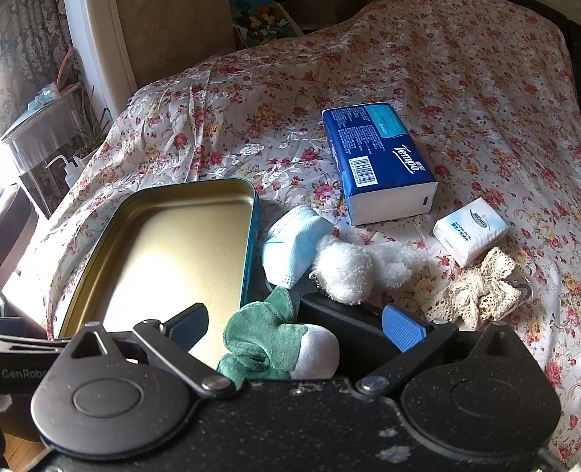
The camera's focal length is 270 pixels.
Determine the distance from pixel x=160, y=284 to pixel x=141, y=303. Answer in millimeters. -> Approx. 31 mm
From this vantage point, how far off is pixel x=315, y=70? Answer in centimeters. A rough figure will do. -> Approx. 47 cm
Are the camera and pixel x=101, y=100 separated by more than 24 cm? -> Yep
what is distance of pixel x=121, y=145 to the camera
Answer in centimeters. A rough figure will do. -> Approx. 41 cm
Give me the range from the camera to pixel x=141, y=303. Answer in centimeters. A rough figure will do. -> Approx. 25 cm
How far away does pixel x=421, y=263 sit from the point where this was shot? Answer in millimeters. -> Approx. 234 mm
